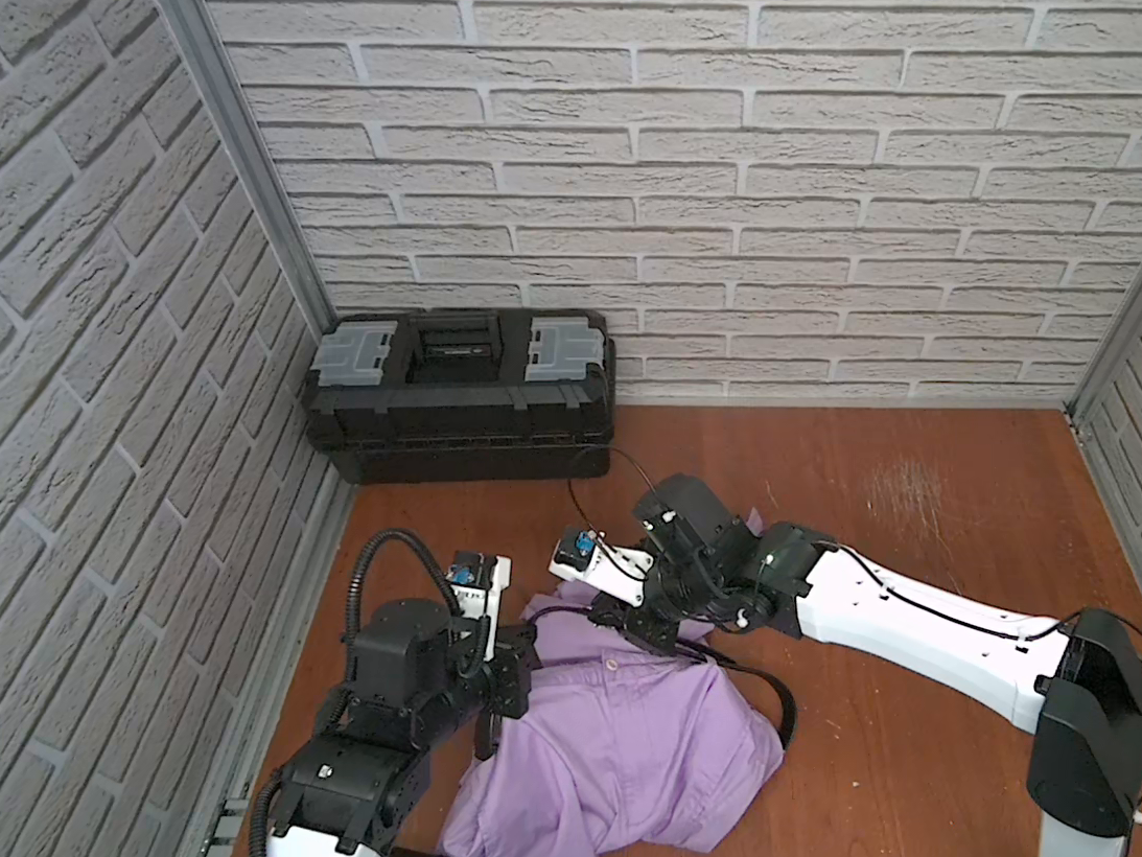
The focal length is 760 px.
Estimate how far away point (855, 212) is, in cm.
101.6
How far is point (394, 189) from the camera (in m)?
0.992
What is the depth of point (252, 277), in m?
0.967
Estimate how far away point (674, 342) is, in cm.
118.1
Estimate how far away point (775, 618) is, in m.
0.592
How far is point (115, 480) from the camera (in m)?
0.728
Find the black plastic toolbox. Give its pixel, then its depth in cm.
(392, 396), 99.5 cm
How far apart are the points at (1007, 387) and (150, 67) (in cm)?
121.9
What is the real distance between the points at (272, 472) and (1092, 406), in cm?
124.9
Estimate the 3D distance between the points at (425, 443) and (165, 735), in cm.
43.9
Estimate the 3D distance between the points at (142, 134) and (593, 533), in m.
0.622
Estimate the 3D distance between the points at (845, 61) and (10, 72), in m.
0.784
